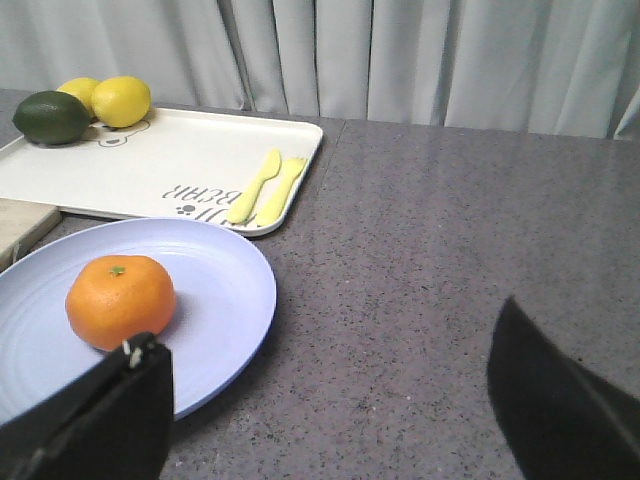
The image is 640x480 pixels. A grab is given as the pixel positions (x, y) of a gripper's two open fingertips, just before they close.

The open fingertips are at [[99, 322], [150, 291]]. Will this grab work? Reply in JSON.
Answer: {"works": false, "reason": "too_narrow"}

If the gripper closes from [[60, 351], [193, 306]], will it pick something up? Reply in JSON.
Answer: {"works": false, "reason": "slips"}

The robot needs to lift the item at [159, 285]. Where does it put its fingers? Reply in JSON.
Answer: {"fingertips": [[57, 327], [185, 287]]}

